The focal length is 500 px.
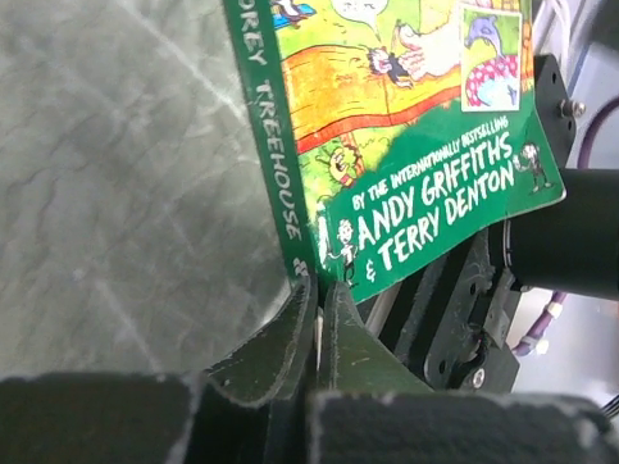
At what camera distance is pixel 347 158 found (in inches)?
5.77

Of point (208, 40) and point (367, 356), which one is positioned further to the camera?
point (208, 40)

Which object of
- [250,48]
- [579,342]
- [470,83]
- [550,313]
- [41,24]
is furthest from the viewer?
[579,342]

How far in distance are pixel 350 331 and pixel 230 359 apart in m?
0.026

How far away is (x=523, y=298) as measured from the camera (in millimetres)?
308

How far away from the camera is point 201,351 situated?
0.146m

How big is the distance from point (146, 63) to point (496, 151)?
0.132 m

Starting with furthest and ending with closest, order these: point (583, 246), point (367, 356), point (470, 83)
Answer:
point (583, 246), point (470, 83), point (367, 356)

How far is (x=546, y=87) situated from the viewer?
268mm

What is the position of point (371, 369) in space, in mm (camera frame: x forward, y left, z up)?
(82, -10, -23)

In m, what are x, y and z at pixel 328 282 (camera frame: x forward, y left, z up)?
(0.147, -0.006, -0.015)

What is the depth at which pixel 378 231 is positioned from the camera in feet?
0.515

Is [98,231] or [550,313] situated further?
[550,313]

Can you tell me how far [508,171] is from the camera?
199 millimetres

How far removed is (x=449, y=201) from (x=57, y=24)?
0.128 meters

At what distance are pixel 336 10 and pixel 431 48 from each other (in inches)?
1.65

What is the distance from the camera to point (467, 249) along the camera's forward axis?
226 millimetres

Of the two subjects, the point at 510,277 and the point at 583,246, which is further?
the point at 510,277

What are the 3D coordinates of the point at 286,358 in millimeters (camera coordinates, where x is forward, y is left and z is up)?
(88, 4, -22)

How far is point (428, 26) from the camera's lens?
0.162 meters

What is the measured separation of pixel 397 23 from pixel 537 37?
0.174 m

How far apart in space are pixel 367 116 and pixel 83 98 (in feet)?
0.249

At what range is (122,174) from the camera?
0.411ft
